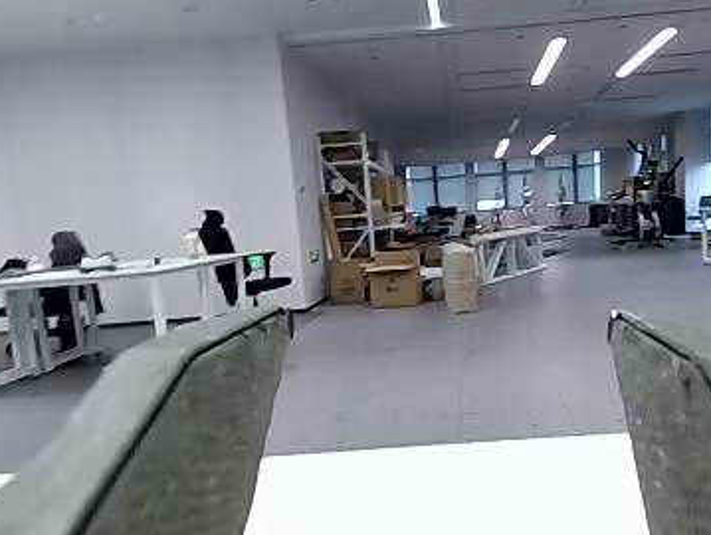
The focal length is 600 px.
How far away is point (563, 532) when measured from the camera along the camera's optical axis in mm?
319

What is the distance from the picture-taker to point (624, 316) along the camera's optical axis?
85mm

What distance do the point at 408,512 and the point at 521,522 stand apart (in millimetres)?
72

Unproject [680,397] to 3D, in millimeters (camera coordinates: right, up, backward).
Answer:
(39, -16, -66)

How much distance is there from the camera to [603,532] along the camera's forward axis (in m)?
0.31

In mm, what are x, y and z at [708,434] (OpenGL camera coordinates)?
(38, -18, -59)

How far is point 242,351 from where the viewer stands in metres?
0.09

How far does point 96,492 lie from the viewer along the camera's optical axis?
0.06 metres

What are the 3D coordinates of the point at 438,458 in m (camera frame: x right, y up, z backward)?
(0.062, -0.144, -0.441)

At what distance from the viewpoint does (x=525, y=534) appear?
324 millimetres

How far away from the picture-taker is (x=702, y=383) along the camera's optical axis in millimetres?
61

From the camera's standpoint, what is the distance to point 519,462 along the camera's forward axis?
41.3 cm

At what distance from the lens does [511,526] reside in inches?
13.20
